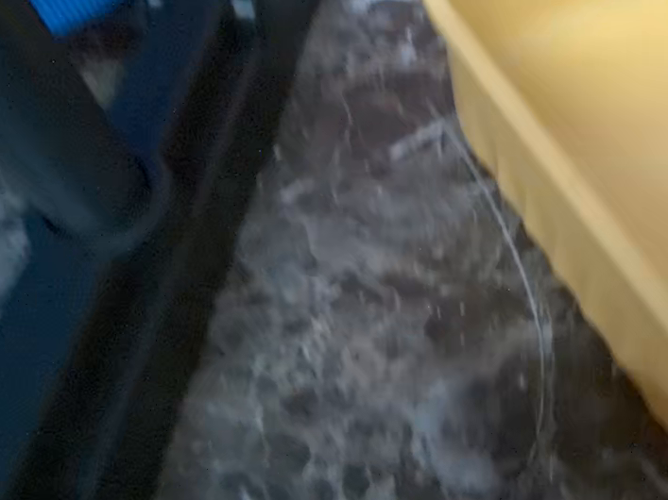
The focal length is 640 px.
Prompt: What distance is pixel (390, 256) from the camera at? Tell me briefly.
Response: From the viewpoint of this photo, pixel (390, 256) is 0.201 meters away.

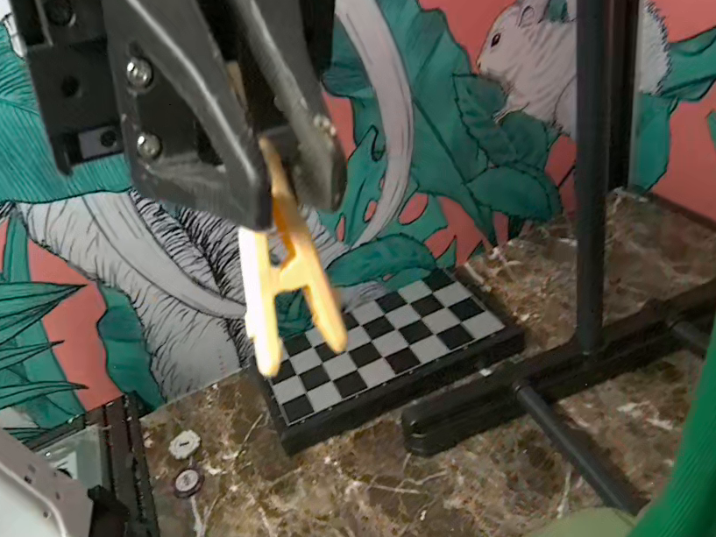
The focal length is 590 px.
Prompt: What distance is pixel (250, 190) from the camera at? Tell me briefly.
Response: From the viewpoint of this photo, pixel (250, 190) is 0.131 meters away.

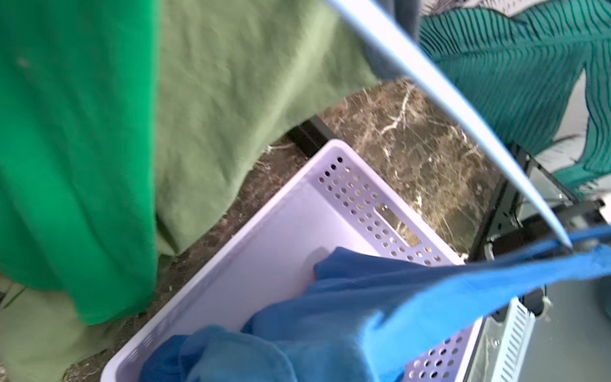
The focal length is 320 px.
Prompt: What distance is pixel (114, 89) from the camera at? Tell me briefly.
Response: From the viewpoint of this photo, pixel (114, 89) is 0.107 meters away.

